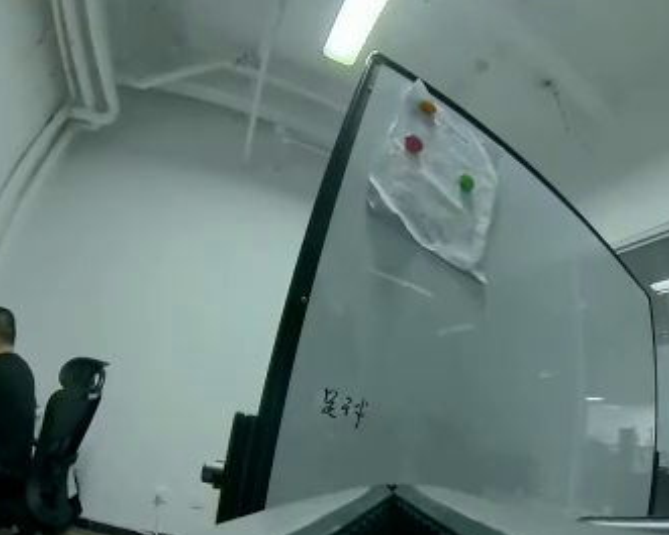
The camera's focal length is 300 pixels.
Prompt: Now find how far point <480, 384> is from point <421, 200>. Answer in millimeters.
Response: That's roughly 256mm.

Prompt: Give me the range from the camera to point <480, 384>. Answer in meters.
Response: Around 0.337m.

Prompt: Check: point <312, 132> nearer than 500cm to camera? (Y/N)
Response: Y.

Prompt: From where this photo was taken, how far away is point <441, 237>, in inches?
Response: The depth is 15.3in.

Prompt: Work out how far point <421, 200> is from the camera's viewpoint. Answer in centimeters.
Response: Looks like 39.8cm.

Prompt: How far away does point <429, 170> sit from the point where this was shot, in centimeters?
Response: It's about 42.6cm away.

